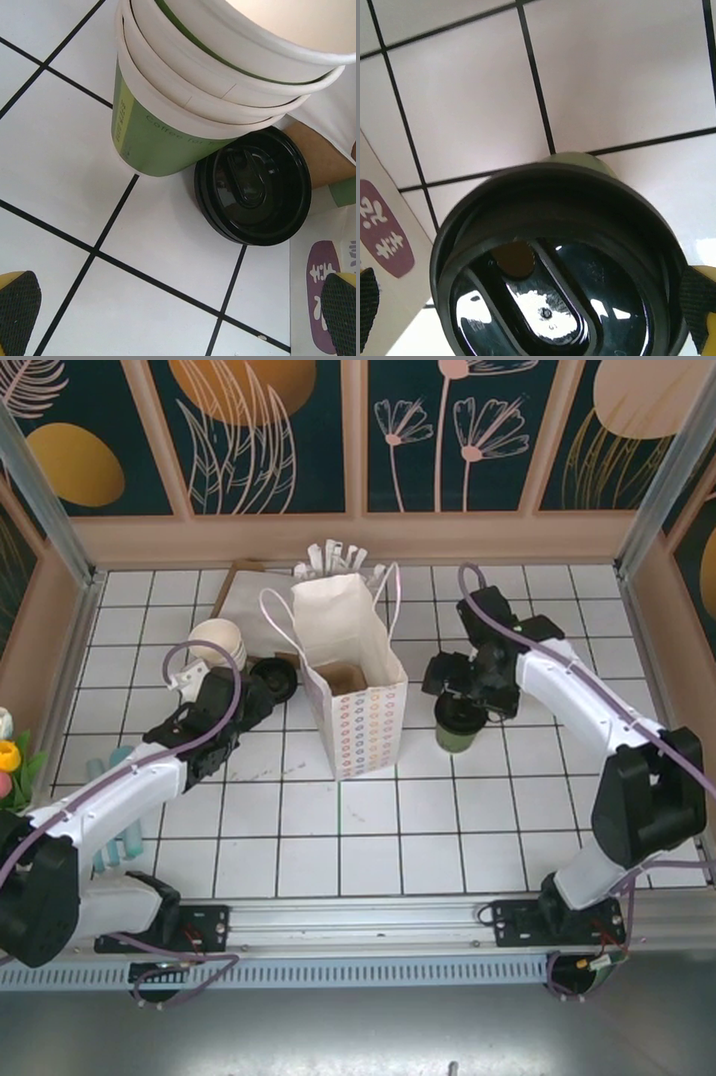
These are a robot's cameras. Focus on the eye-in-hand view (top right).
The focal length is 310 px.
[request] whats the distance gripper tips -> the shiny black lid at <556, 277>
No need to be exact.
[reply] 1 cm
